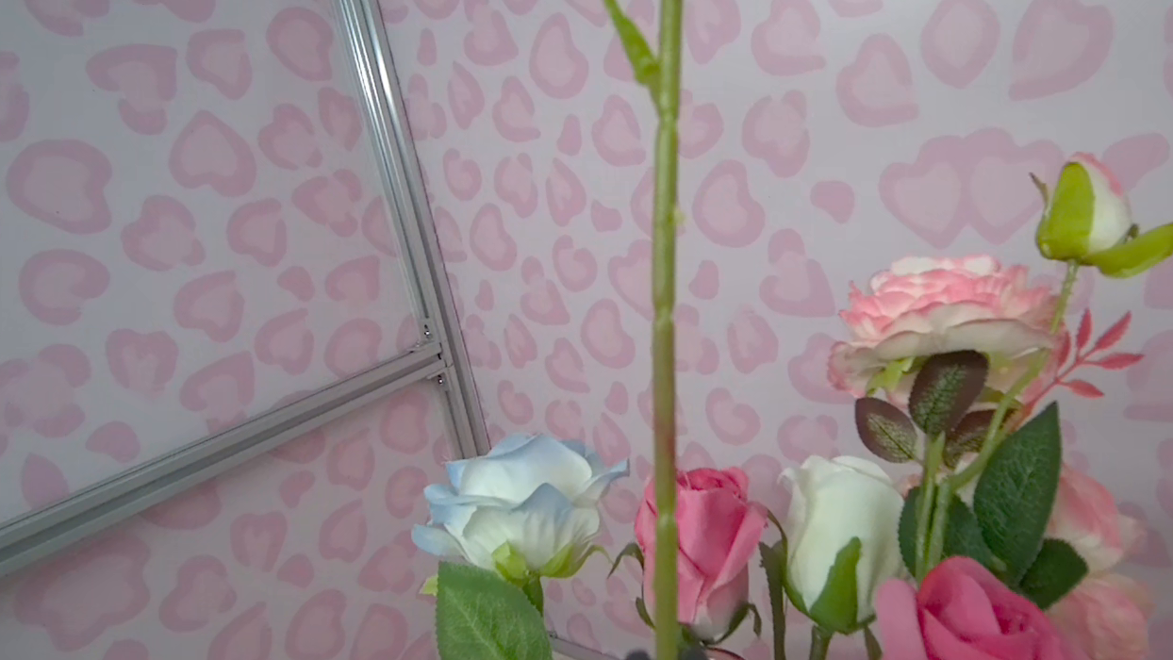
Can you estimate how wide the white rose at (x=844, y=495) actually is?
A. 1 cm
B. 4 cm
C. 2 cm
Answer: B
